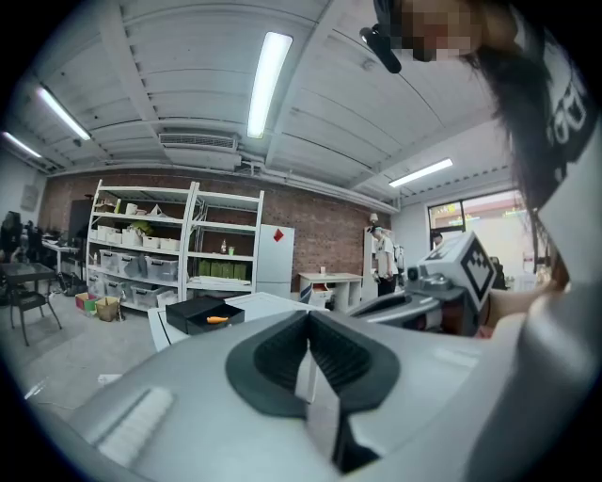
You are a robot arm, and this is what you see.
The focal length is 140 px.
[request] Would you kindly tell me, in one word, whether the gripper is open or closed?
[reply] Closed
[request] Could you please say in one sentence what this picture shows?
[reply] It is a fisheye view from a gripper over a grey surface in a large room, with white storage shelves, tables, ceiling lights and a person leaning in at the upper right.
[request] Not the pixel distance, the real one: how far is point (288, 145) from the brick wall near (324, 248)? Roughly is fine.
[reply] about 216 cm
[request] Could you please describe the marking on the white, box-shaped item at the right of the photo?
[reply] It has a blocky black-and-white square pattern, like a printed visual marker.
